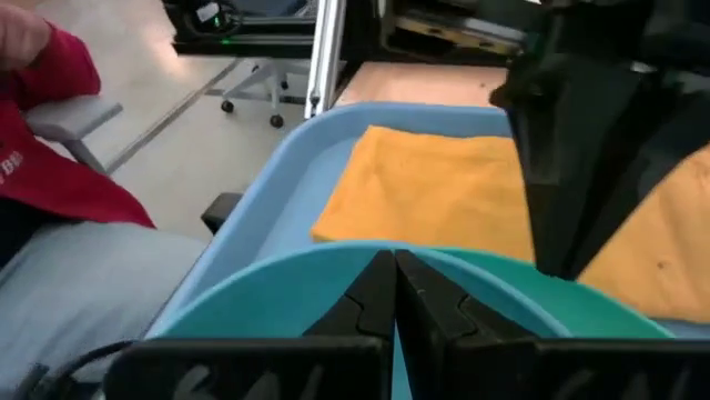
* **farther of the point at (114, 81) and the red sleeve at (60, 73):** the point at (114, 81)
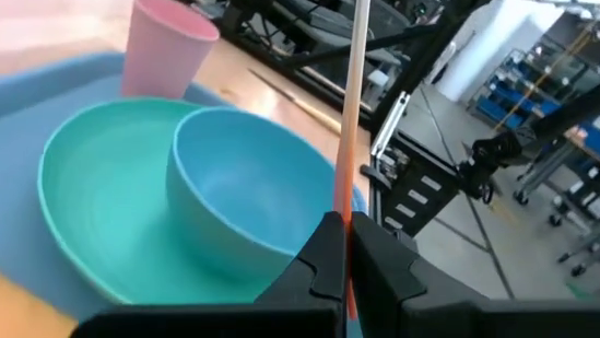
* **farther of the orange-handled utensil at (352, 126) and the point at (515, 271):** the point at (515, 271)
